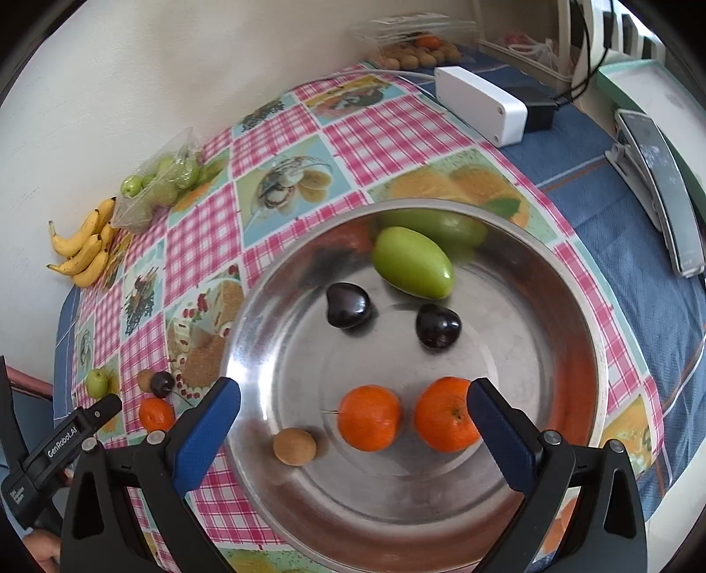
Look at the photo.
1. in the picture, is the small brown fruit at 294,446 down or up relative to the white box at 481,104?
down
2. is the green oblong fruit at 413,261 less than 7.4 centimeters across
yes
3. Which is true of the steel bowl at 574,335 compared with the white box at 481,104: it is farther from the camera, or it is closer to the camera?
closer
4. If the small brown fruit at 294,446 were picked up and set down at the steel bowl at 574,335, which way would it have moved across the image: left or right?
right
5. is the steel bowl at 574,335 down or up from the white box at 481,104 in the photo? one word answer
down
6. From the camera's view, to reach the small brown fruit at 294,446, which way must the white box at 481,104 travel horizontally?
left
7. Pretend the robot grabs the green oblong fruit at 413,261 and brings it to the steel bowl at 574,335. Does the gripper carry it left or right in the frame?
right
